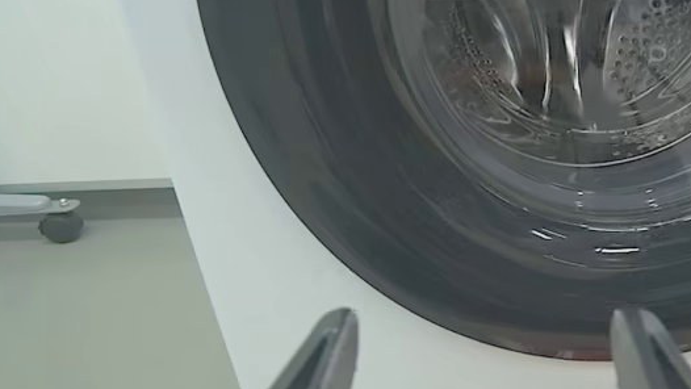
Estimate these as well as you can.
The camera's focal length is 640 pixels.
Q: What's the z-distance of the spot at pixel (266, 125) from the camera? I need it in inches. Reply in plain English.
A: 16.3 inches from the camera.
Q: What's the camera's distance to the spot at pixel (398, 243)? I need it in inches. Reply in plain English.
A: Approximately 17.1 inches.
Q: What's the camera's distance to the spot at pixel (306, 65)? I need it in inches. Reply in plain English.
A: Roughly 15.7 inches.
Q: For this image, is the spot at pixel (134, 387) less than 15 inches away from the camera? Reply YES or NO.
A: NO
